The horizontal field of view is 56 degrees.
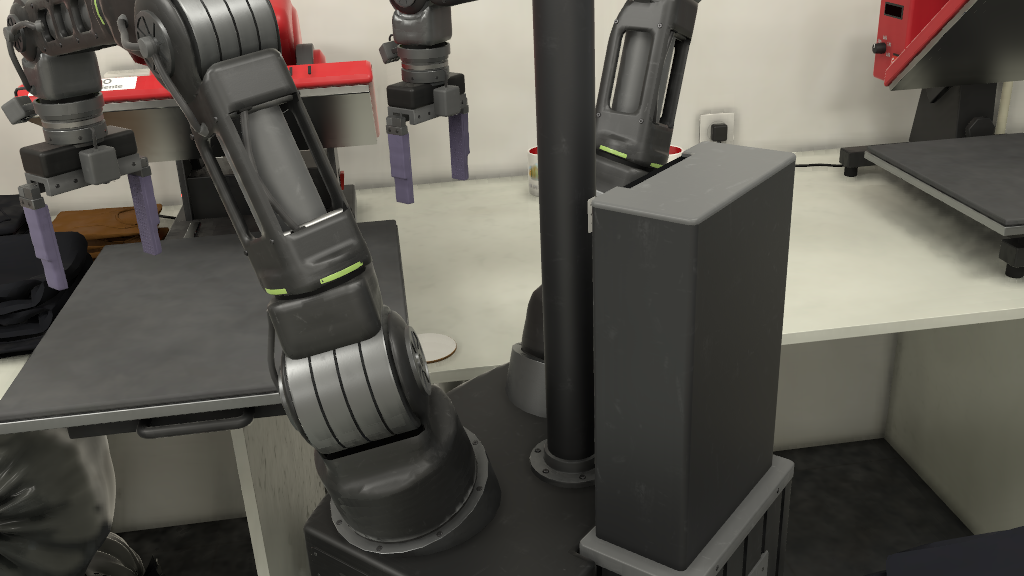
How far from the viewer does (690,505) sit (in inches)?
31.31

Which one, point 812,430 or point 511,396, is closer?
point 511,396

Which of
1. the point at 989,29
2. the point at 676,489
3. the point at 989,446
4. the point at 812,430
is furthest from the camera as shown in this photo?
the point at 812,430

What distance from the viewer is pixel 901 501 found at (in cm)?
244.0

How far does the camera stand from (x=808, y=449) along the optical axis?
105.14 inches

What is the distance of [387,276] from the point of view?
139.3cm

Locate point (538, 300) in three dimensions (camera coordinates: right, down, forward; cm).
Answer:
(3.0, 1.4, 108.9)

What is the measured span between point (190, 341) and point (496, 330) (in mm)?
473

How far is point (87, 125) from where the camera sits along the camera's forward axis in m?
1.02

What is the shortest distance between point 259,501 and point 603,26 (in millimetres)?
1275

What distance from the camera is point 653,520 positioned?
0.81m

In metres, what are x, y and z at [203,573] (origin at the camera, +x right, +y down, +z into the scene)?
(-0.741, 0.686, 2.303)

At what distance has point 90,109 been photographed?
40.08 inches

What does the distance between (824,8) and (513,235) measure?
945 millimetres

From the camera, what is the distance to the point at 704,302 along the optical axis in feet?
2.40

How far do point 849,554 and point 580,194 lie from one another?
175.2cm

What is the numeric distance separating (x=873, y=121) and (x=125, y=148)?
1825 mm

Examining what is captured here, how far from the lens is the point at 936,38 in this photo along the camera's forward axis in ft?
5.54

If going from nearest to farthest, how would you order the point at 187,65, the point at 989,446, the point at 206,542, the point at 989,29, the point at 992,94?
the point at 187,65 → the point at 989,29 → the point at 992,94 → the point at 989,446 → the point at 206,542

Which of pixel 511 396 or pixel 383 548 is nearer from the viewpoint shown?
pixel 383 548

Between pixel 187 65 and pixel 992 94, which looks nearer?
pixel 187 65

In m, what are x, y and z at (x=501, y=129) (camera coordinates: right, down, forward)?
(-0.024, -0.363, 2.192)

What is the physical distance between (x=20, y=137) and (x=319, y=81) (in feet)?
3.71
